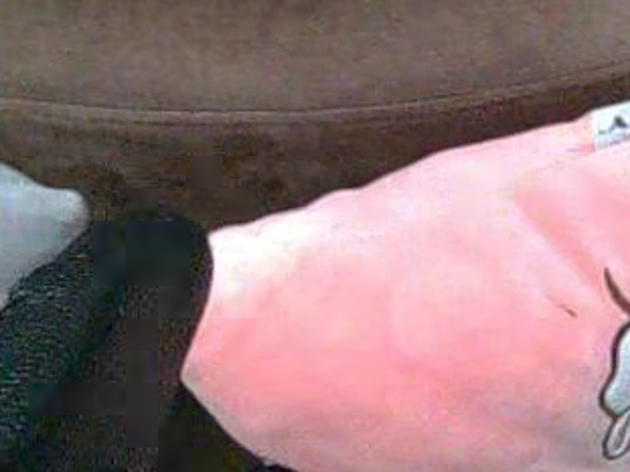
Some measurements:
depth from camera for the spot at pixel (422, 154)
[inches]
13.3 inches
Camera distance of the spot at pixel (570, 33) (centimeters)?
31.2 centimeters
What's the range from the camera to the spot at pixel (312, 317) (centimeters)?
28.0 centimeters
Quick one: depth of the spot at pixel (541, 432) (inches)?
11.6 inches
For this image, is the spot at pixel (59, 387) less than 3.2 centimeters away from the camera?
no
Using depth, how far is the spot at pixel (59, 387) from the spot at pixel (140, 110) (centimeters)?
27.5 centimeters
